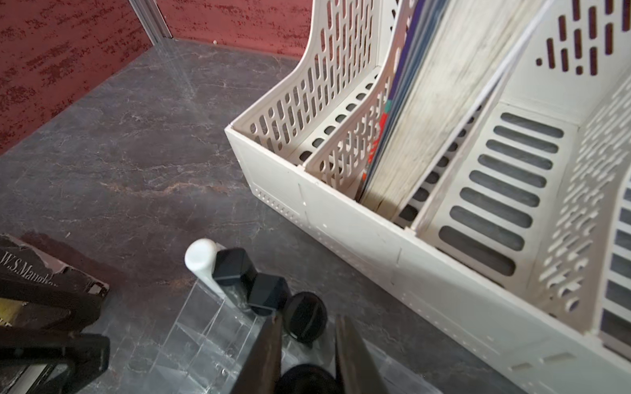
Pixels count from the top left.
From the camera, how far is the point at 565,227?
about 20.0cm
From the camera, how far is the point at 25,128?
about 43.4cm
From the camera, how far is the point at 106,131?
about 38.0cm
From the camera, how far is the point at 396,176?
about 18.8cm
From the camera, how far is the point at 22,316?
about 22.0cm
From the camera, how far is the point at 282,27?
about 44.2cm
